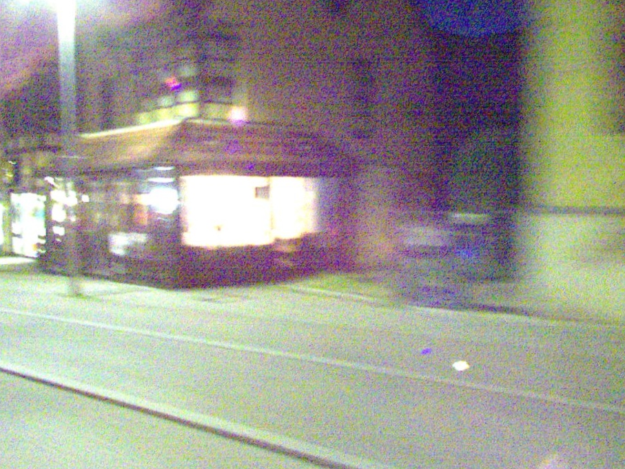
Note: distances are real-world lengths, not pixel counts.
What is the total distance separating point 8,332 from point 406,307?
219 inches

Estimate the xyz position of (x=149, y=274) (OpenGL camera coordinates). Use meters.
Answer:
(-3.34, -0.80, -13.97)

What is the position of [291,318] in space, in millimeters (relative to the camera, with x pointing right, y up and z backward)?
(-298, -1141, -9625)

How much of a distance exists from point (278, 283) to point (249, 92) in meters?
4.90

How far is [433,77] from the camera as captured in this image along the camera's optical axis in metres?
22.3

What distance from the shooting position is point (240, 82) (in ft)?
55.1

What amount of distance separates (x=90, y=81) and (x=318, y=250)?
457 inches

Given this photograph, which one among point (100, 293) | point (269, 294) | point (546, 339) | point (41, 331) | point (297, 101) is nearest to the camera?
point (546, 339)

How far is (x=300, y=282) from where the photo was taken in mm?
15580

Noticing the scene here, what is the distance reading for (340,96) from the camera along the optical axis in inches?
758

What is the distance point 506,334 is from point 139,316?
548 cm

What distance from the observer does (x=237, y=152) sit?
48.3 feet

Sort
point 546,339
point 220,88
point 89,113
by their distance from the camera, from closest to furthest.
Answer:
point 546,339 → point 220,88 → point 89,113

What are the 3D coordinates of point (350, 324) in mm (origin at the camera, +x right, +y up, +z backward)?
(475, -1118, -8864)

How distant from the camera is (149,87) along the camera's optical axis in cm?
2018

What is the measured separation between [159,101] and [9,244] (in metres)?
11.1

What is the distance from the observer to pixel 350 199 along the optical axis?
16799mm

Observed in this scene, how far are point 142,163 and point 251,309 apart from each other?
4970 mm

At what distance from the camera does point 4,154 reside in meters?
25.4

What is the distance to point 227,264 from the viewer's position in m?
14.3

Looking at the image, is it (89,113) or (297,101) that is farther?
(89,113)

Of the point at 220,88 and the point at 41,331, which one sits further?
the point at 220,88

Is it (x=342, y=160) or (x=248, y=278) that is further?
(x=342, y=160)
